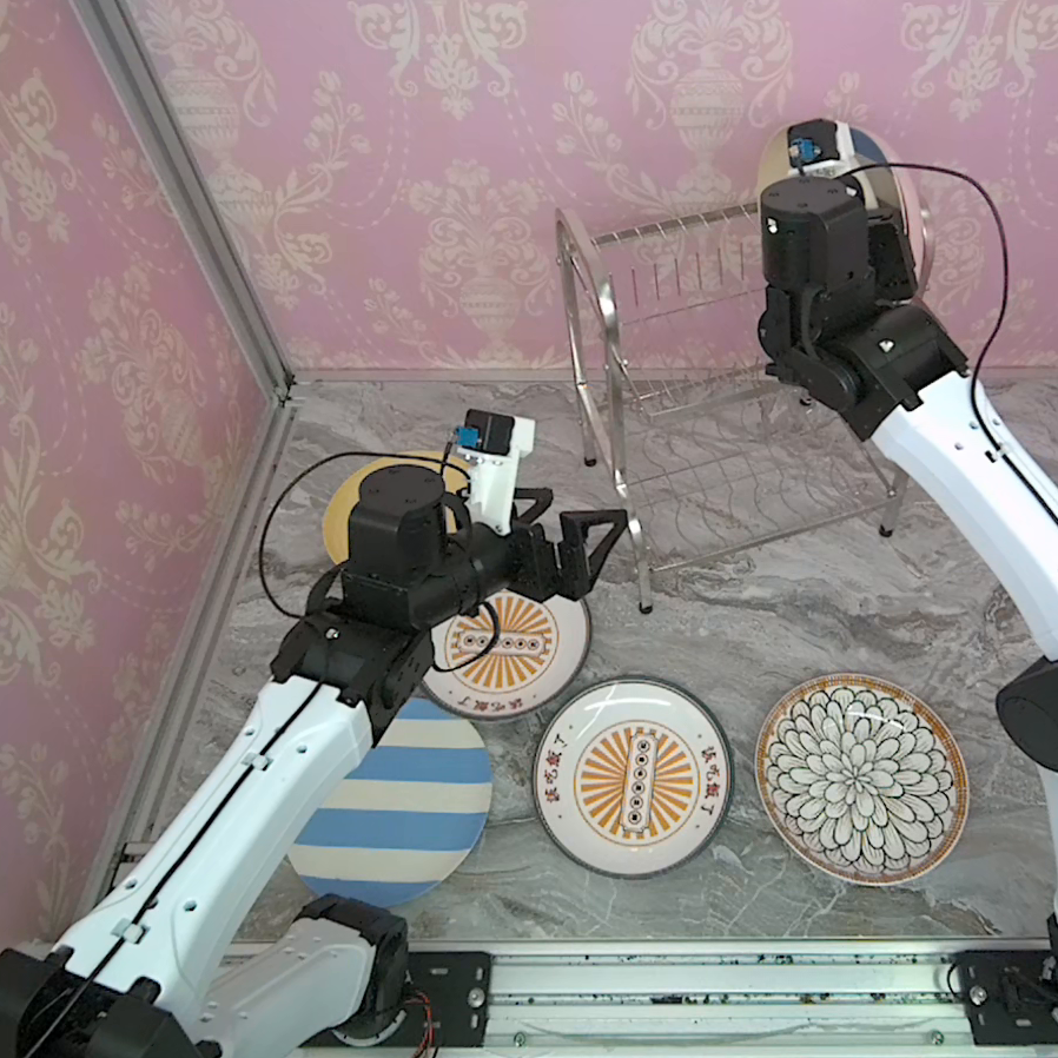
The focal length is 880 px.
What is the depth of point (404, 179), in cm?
103.9
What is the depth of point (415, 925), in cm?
79.7
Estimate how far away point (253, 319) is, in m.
1.179
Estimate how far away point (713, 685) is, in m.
0.944
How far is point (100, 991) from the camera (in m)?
0.410
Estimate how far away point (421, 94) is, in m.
0.952
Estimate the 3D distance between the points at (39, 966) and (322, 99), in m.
0.845
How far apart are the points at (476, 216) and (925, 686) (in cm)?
75.9
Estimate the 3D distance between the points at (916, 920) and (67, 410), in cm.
92.9
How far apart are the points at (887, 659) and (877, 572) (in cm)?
11.3
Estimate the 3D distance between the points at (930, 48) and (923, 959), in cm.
89.0
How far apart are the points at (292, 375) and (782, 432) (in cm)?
71.1
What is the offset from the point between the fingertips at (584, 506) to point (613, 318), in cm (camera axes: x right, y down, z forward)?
2.5, -16.3, -0.5
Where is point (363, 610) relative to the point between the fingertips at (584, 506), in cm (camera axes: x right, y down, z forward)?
-14.0, 6.3, -16.2
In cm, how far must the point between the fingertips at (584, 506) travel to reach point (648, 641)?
27.5
